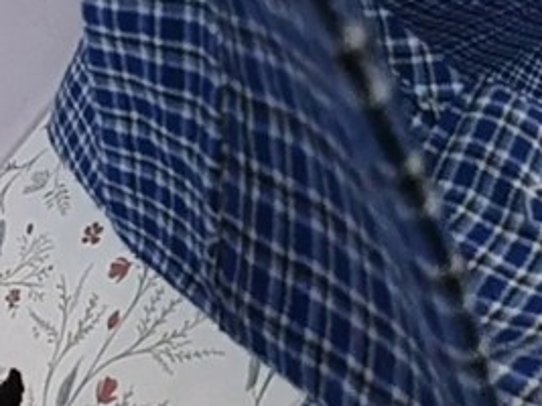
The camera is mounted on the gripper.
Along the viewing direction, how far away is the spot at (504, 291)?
I'd say 10.5 centimetres.

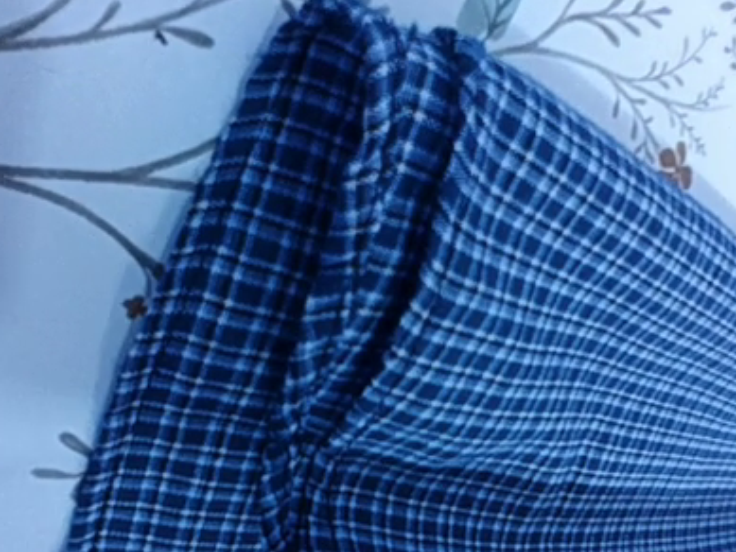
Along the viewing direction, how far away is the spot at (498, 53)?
I'd say 11.2 centimetres.

